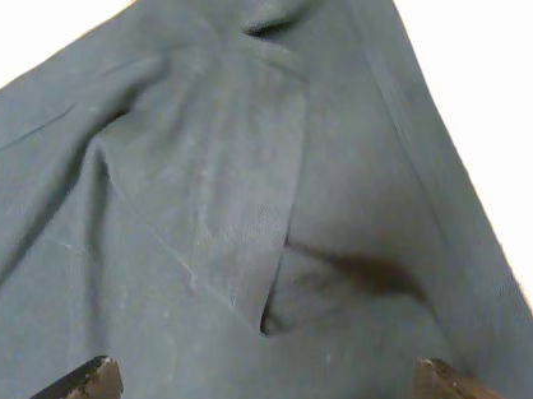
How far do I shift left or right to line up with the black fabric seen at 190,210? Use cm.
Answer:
The left/right gap between the gripper fingers and the black fabric seen at 190,210 measures 4.0 centimeters to the left.
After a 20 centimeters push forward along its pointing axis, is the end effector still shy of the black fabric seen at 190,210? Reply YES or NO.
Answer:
NO
